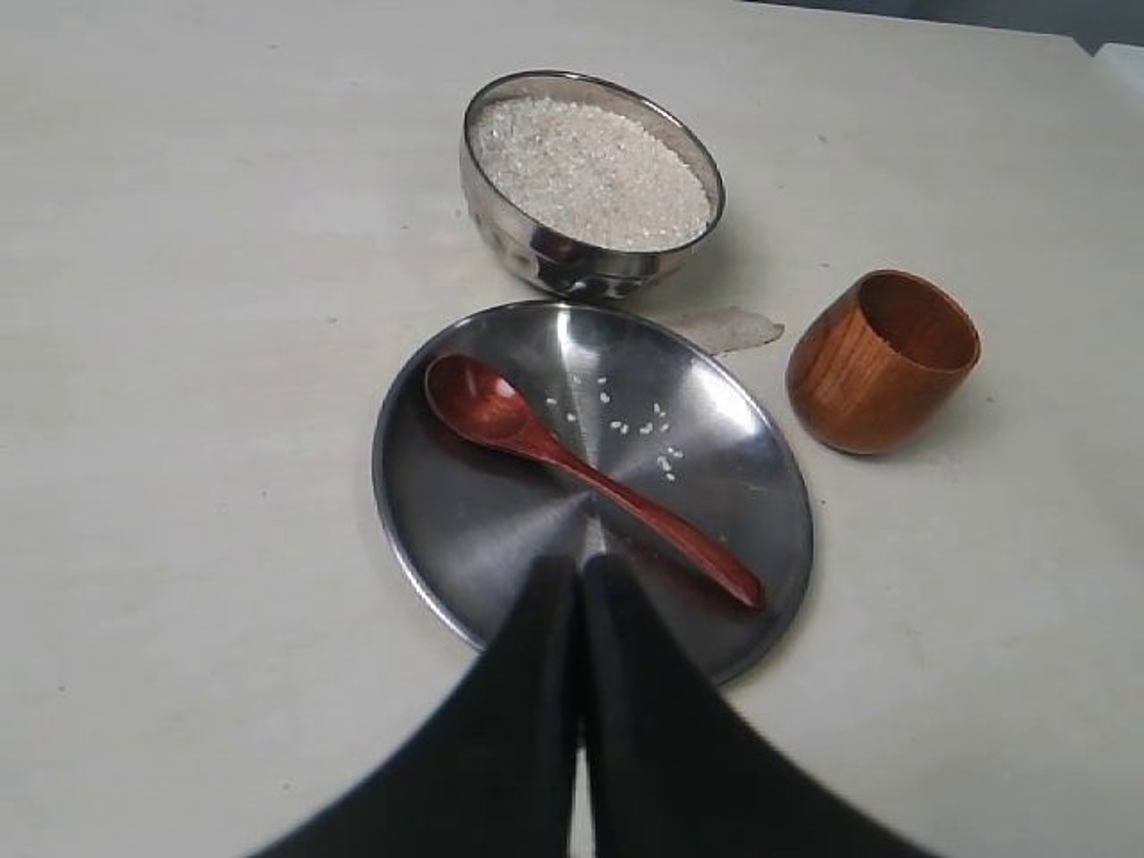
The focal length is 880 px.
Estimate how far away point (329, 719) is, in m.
0.311
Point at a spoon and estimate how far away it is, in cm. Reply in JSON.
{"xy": [471, 394], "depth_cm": 40.2}
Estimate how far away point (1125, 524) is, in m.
0.507
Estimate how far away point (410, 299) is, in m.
0.441
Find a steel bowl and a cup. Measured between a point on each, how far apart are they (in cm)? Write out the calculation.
Steel bowl: pixel (565, 267), depth ≈ 41.9 cm
Cup: pixel (887, 353), depth ≈ 41.5 cm
Offset across the image ≈ 15.7 cm
Depth offset = 41.9 - 41.5 = 0.4 cm
Straight-line distance = √(offset across the image² + depth offset²) = √(15.7² + 0.4²) = 15.7 cm
